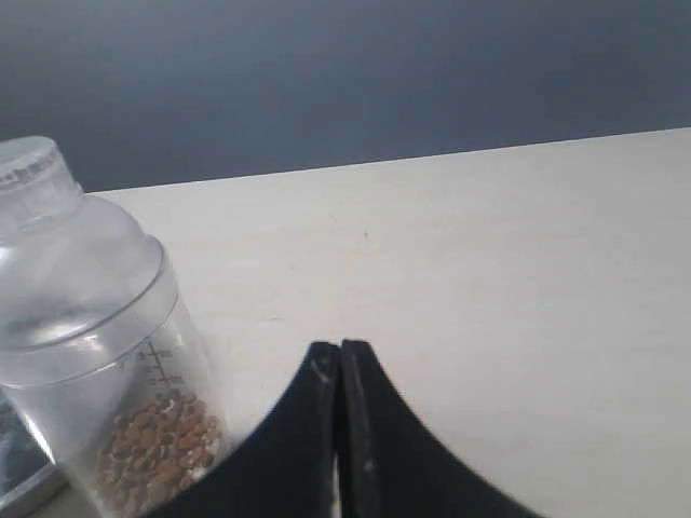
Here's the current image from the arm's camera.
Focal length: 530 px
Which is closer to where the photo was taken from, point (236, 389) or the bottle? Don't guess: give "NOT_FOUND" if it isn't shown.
the bottle
